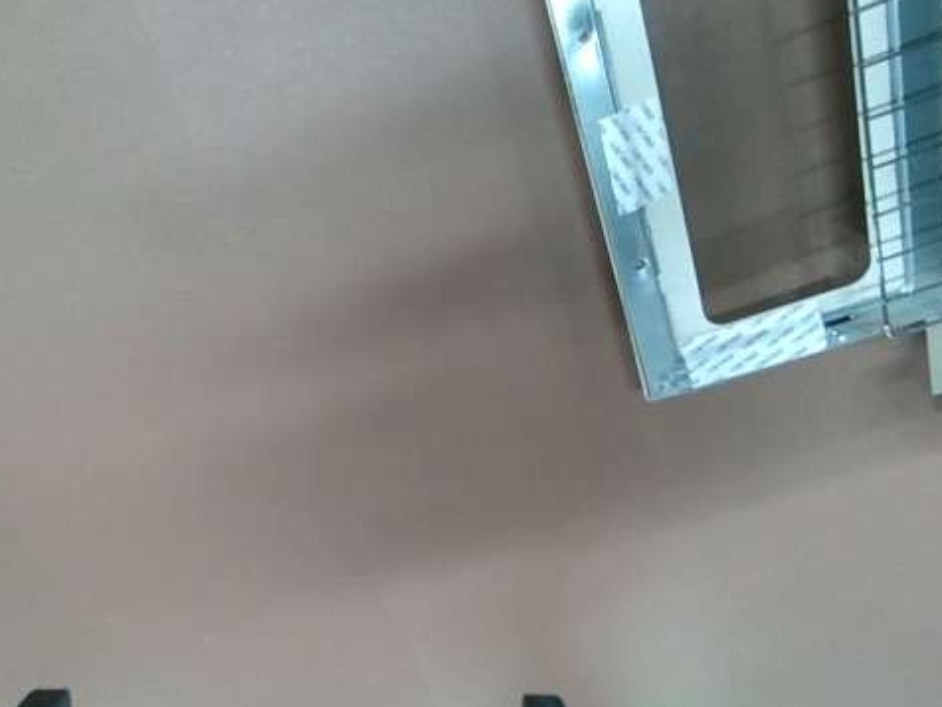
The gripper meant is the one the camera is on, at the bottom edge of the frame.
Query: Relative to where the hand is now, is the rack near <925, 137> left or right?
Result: right
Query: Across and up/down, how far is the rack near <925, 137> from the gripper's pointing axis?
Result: right by 0.29 metres, up by 0.17 metres
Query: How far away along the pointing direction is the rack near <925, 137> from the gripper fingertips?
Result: 0.25 metres
